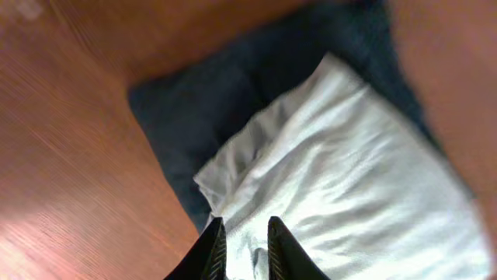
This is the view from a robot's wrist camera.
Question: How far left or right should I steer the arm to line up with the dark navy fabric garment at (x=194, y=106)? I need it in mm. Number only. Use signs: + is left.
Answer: 50

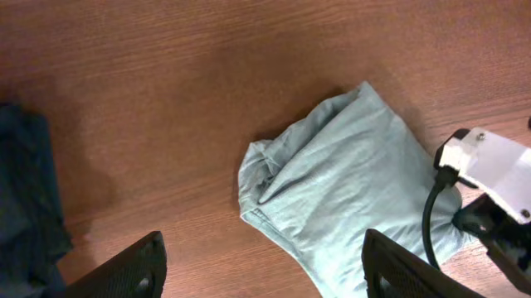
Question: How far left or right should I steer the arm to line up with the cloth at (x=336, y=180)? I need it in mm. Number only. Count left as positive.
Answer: -75

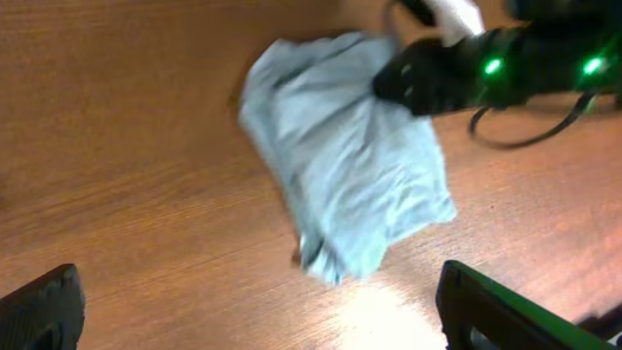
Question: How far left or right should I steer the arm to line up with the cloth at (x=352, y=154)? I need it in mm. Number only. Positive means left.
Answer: -90

